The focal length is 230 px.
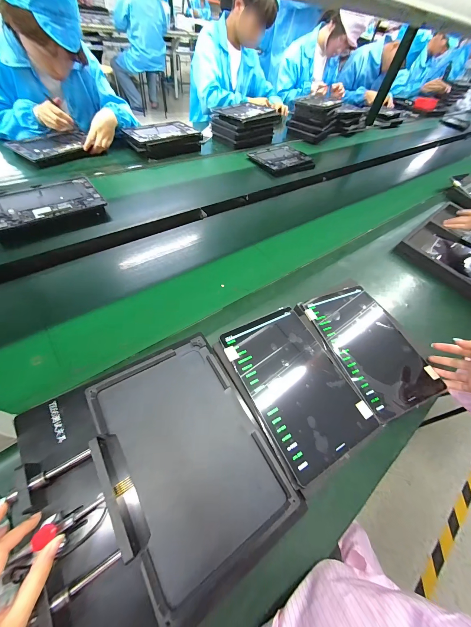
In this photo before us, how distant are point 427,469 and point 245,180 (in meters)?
1.546

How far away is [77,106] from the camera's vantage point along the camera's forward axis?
0.919 metres

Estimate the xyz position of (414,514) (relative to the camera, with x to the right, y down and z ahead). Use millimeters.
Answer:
(776, 873, 1014)

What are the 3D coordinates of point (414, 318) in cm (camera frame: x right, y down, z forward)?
(45.9, 1.3, 59.8)

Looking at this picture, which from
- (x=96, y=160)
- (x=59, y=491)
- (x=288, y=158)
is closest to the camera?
(x=59, y=491)

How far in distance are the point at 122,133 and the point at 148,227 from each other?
20.18 inches

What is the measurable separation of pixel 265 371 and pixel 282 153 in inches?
38.44

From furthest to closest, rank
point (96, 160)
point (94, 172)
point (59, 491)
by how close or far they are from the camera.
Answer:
1. point (96, 160)
2. point (94, 172)
3. point (59, 491)

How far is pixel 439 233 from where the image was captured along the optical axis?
76.3 centimetres

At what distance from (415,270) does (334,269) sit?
254mm

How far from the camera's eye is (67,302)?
62.0cm

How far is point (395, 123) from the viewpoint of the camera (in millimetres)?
1538

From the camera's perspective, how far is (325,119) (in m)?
1.112

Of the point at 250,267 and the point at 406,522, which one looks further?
the point at 406,522

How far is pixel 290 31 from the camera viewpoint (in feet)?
5.478

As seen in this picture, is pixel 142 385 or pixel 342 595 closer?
pixel 342 595

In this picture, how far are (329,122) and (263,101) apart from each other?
0.374m

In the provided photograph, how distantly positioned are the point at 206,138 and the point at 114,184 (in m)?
0.553

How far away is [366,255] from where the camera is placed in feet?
2.165

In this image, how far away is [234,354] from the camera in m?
0.405

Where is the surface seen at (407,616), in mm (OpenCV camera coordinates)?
(146, 256, 197)

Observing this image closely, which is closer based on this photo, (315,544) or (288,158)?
(315,544)

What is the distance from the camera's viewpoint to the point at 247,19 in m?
1.104
